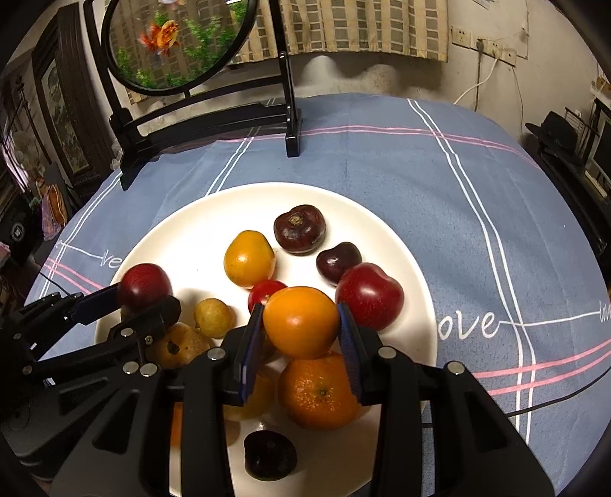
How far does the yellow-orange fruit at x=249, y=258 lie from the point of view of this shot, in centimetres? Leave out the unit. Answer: 15.6
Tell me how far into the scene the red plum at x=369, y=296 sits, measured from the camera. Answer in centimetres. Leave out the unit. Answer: 12.1
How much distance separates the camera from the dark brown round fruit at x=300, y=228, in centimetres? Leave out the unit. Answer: 17.8
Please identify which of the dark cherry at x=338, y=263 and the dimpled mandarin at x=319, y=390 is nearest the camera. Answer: dimpled mandarin
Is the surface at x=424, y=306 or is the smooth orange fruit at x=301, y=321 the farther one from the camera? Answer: surface at x=424, y=306
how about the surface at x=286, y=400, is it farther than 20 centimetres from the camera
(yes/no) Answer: No
